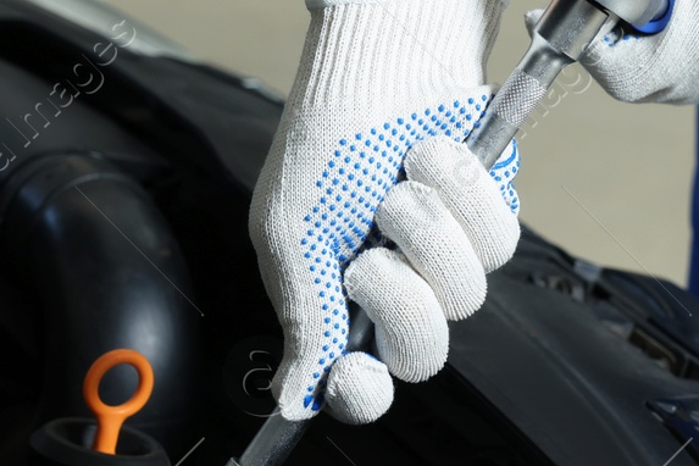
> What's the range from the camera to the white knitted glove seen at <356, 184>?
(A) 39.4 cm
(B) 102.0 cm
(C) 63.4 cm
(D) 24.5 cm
B
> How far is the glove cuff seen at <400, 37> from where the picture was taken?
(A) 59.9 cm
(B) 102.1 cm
B
